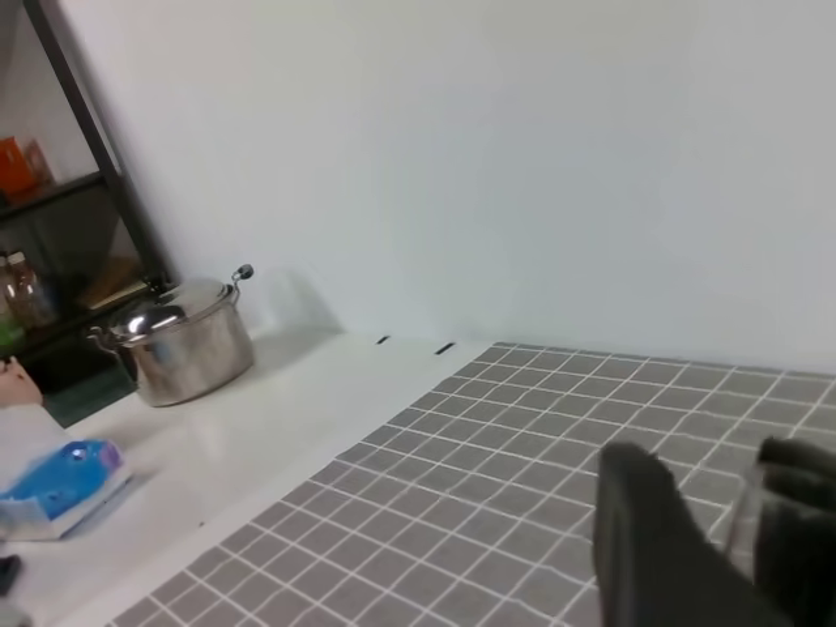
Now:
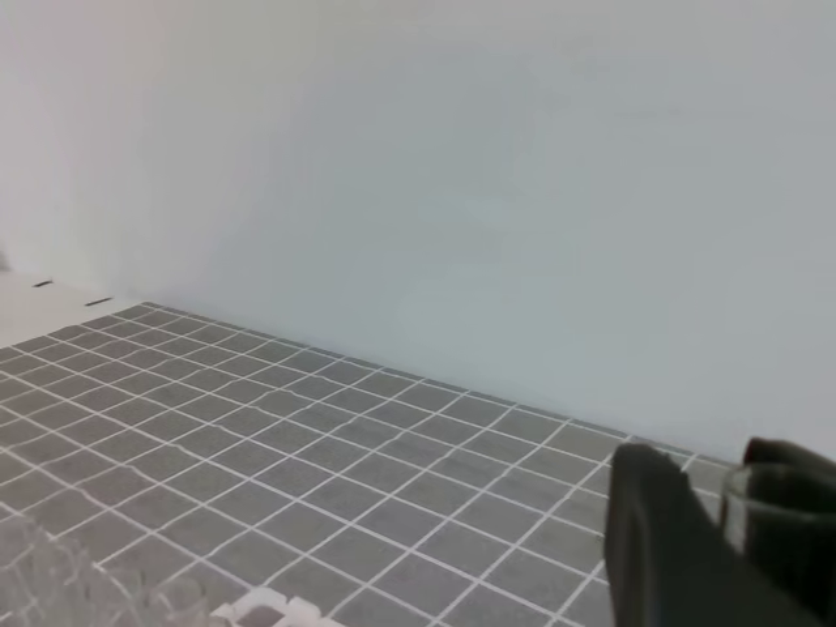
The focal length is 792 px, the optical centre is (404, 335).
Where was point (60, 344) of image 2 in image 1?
[451, 397]
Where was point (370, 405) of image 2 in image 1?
[799, 414]
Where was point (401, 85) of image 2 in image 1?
[776, 101]
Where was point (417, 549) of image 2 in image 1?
out of view
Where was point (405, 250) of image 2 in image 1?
[796, 255]
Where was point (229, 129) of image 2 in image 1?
[572, 176]
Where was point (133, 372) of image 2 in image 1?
[537, 415]
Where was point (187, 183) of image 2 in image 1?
[529, 231]
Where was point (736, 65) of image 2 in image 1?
out of view
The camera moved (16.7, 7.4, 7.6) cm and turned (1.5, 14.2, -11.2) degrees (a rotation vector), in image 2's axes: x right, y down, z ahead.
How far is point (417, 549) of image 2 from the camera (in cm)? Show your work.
Same point in image 1: out of view, so can't triangulate
Estimated depth ≈ 46.9 cm
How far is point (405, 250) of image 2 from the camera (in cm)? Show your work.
Same point in image 1: (796, 255)
Lens distortion: small
Without the rotation = (796, 255) rotated by (-1.5, -14.2, 11.2) degrees = (580, 335)
Shift in x = 580 − 405 = 175 px
Pixels from centre = 580 − 404 = 176 px
Depth = (focal length × move right − pixels from centre × move ahead) ÷ shift = (792 × 16.7 − 176 × 7.6) ÷ 175 = (13226.4 − 1337.6) ÷ 175 = 11888.8 ÷ 175 = 67.9 cm
